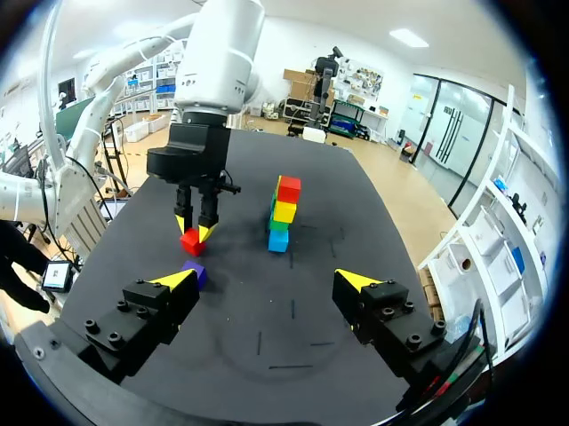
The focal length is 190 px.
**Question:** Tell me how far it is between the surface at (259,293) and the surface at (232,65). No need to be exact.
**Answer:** The distance is about 31 centimetres.

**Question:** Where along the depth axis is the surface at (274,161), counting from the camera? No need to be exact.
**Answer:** The depth is 58 centimetres.

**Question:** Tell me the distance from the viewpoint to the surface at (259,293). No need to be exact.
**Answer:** Roughly 26 centimetres from the viewpoint.

